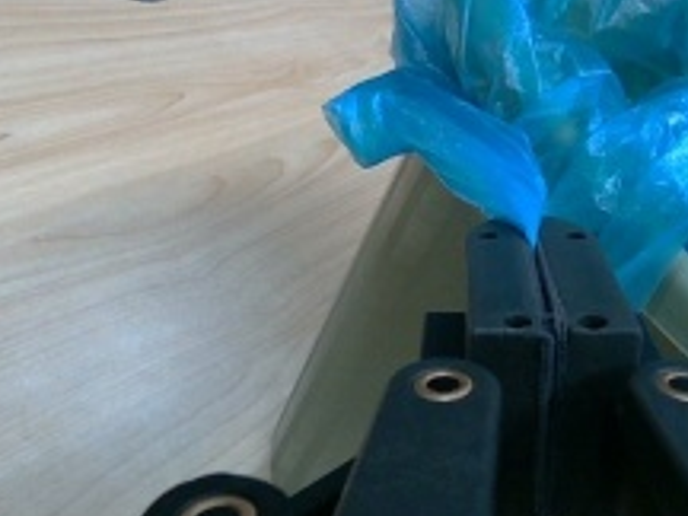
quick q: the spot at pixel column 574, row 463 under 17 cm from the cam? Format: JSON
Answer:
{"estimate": true}
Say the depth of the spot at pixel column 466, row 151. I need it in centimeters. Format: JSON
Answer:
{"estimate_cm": 13.4}
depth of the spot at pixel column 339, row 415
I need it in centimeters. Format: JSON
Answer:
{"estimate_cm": 21.9}
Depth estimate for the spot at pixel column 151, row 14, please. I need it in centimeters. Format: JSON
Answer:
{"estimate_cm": 44.0}
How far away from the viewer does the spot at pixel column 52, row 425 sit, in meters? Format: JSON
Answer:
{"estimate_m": 0.256}
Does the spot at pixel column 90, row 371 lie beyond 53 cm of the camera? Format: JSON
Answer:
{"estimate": false}
